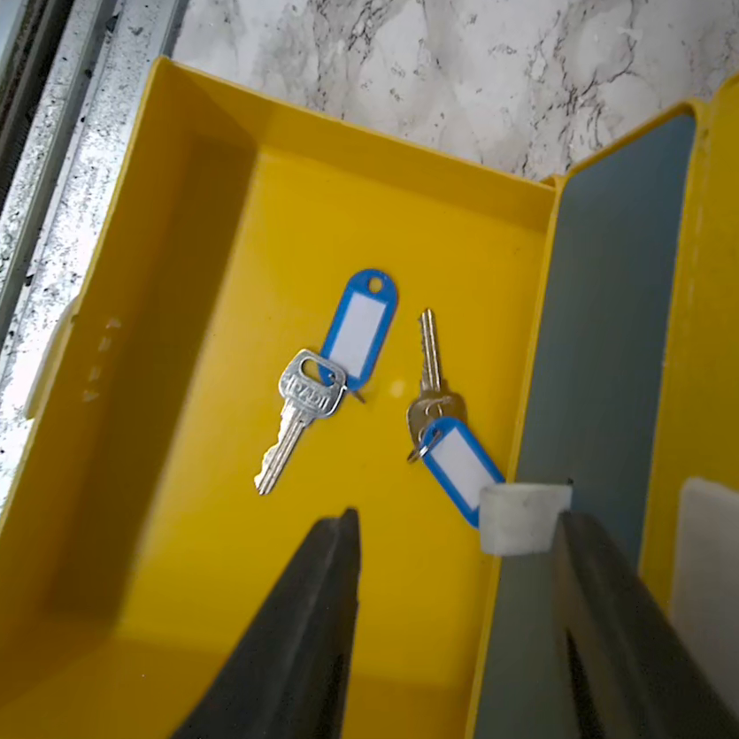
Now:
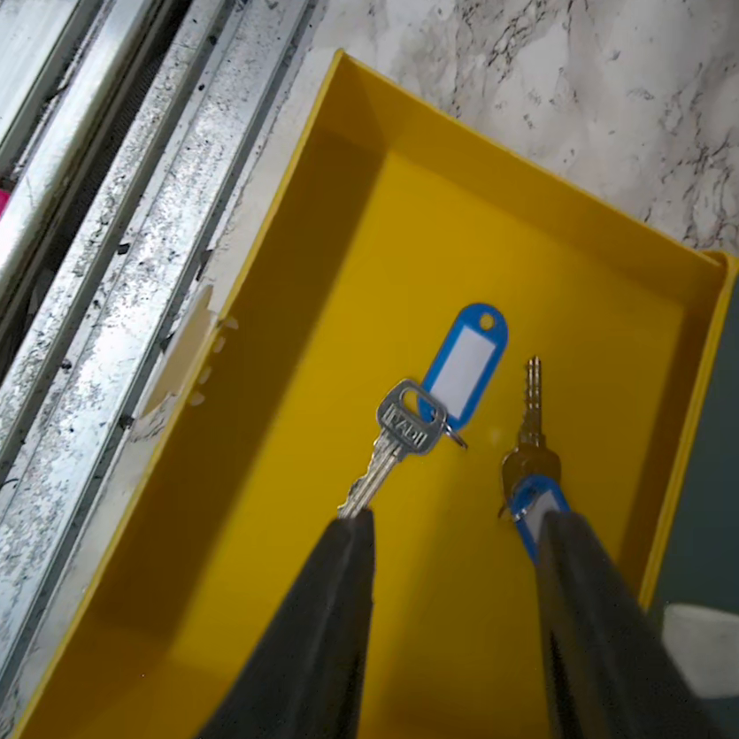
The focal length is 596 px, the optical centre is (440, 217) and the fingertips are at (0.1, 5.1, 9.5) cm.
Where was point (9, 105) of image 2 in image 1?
out of view
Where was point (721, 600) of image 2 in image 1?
[546, 475]
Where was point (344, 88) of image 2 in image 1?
[181, 93]
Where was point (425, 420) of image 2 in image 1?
[327, 384]
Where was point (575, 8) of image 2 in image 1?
out of view
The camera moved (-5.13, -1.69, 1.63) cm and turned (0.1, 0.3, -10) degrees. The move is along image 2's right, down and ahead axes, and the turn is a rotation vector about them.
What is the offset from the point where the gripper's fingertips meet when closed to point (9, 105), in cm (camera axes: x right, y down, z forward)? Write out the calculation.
Same point in image 1: out of view, so can't triangulate
Estimated depth ≈ 20.1 cm
Right of the camera ≈ -14.6 cm
Down from the camera ≈ -3.5 cm
From the fingertips = (right, down, depth) - fingertips = (-14.6, -3.5, 20.1) - (0.1, 5.1, 9.5) = (-14.7, -8.6, 10.6) cm
Would the fingertips close on that exact spot? no
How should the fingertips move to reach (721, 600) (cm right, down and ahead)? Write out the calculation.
Same point in image 1: (546, 475)
Lens distortion: small
Without the rotation = (546, 475) rotated by (-0.1, -0.3, 10) degrees = (496, 490)
Disparity in x = 496 - 721 = -225 px
Pixels from centre = 496 - 440 = 56 px
Depth = (focal length * move right - pixels from centre * move ahead) / disparity = (596 * (-5.13) - 56 * 1.63) / (-225) = (-3057.48 - 91.28) / (-225) = -3148.76 / (-225) = 14.0 cm
Right of the camera ≈ 6.6 cm
Down from the camera ≈ 8.4 cm
From the fingertips = (right, down, depth) - fingertips = (6.6, 8.4, 14.0) - (0.1, 5.1, 9.5) = (6.5, 3.3, 4.5) cm
Would the fingertips close on that exact spot? no
